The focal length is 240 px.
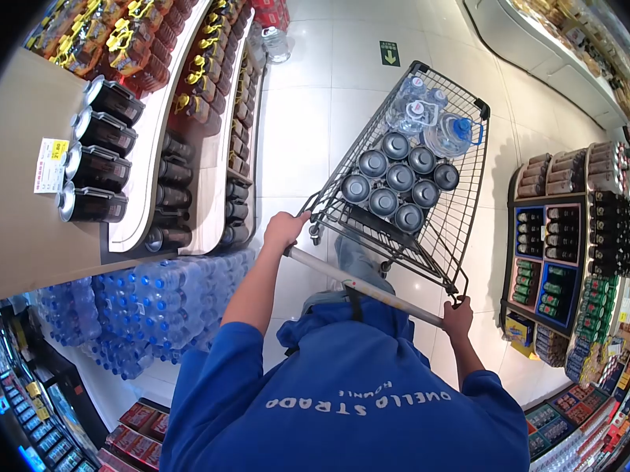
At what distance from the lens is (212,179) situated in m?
1.00

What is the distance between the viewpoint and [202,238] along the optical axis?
39.62 inches

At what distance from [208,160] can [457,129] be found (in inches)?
40.13

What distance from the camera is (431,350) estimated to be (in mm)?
1468

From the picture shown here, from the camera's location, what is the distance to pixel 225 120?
984mm

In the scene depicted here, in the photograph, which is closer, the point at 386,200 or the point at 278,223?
the point at 278,223

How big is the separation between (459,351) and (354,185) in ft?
1.98

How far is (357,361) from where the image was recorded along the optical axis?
1.090 ft

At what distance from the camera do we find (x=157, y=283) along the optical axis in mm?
625

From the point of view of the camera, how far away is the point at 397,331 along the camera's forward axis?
0.55 meters

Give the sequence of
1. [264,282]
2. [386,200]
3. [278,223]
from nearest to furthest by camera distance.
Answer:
[264,282]
[278,223]
[386,200]

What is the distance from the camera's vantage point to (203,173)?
39.25 inches

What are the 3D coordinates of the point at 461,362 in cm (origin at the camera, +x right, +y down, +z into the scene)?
(34.4, 29.9, 43.9)

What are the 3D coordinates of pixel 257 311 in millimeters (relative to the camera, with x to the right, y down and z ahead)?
(-100, 128, 395)

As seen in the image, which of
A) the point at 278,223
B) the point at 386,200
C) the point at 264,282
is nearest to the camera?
the point at 264,282

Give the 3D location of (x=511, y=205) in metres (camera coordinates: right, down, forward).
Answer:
(1.426, -0.247, 1.331)

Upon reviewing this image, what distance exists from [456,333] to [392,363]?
0.29 m

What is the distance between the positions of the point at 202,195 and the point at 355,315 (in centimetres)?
83.8

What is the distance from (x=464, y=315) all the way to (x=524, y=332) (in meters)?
1.28

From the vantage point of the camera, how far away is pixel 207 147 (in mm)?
994

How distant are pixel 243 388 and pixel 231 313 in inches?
5.84
